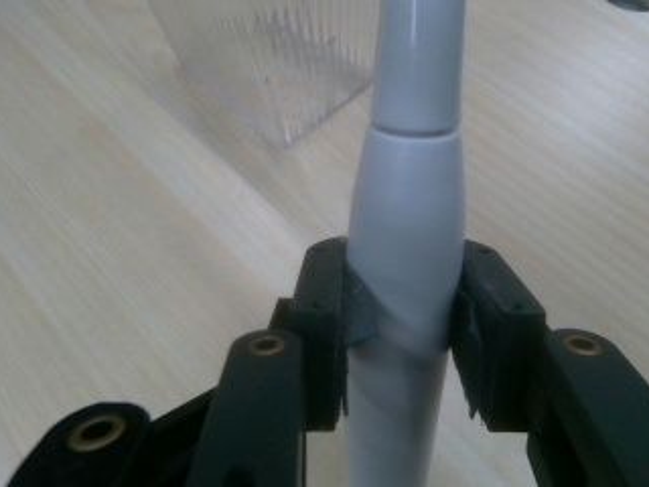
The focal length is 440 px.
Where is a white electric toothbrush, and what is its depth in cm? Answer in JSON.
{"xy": [406, 232], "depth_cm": 8.1}
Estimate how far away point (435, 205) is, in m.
0.080
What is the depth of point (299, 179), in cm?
24.0
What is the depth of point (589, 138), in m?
0.252
